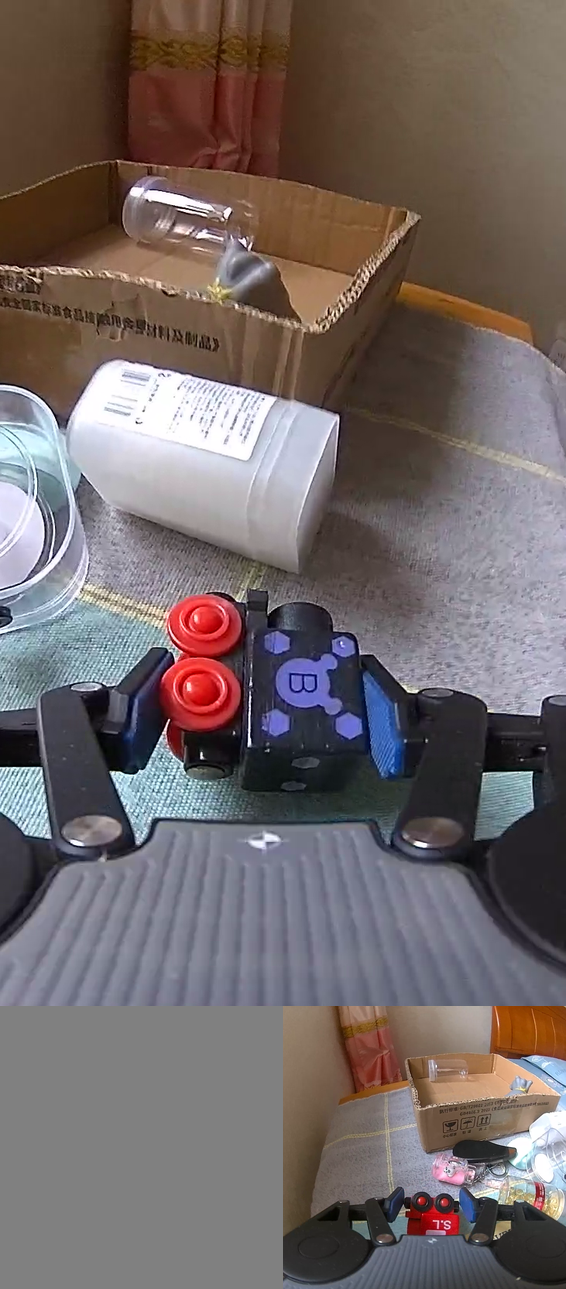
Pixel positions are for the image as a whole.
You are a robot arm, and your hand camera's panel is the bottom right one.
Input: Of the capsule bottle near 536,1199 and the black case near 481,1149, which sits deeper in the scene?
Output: The black case is farther.
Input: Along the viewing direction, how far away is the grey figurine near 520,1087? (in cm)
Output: Looks like 23.4 centimetres.
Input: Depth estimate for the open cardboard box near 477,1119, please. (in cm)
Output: Somewhere near 20.2 centimetres.
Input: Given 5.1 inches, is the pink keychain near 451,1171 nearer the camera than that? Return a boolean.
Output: false
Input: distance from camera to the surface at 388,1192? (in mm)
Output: The depth is 195 millimetres.
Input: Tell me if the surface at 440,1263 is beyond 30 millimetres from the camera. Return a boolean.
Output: true
